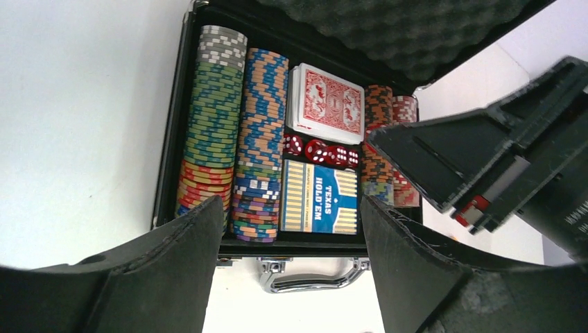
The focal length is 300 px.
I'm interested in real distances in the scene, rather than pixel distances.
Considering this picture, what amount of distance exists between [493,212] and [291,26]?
0.231 m

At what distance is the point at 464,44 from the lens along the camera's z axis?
33.3cm

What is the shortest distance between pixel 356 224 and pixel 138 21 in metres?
0.271

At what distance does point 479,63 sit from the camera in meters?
0.598

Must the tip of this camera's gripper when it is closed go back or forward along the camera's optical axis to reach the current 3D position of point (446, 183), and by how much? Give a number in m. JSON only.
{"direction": "forward", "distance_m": 0.031}

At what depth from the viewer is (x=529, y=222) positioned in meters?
0.167

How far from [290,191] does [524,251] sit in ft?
1.893

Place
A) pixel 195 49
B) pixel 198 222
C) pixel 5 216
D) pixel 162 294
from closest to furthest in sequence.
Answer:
1. pixel 162 294
2. pixel 198 222
3. pixel 5 216
4. pixel 195 49

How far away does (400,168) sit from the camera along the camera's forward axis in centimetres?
20.4

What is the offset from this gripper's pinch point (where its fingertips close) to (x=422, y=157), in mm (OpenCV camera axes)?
(85, -24, 46)

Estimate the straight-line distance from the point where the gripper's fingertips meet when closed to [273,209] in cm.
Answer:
9.3

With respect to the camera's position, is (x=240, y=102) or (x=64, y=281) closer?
(x=64, y=281)

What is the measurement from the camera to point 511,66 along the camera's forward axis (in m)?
0.694

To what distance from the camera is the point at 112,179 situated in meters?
0.219

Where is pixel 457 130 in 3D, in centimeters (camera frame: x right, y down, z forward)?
(10.1, -2.3, 18.5)

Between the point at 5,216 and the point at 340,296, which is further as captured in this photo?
the point at 340,296

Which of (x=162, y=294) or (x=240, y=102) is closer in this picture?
(x=162, y=294)

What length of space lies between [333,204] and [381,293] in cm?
17.9

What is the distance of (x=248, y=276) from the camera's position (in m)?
0.266

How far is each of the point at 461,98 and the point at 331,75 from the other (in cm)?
34.2

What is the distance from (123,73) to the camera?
0.764ft

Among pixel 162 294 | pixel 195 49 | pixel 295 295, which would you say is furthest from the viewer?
pixel 295 295

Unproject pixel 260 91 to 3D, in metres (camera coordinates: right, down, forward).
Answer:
(-0.030, -0.064, 0.253)

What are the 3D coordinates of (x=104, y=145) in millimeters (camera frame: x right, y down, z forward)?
(-142, -16, 219)

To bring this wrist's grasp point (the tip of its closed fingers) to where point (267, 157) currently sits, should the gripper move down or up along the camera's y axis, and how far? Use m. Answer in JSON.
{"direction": "up", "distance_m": 0.026}

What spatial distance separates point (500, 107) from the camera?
0.167 meters

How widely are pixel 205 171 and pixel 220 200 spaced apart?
8.0 centimetres
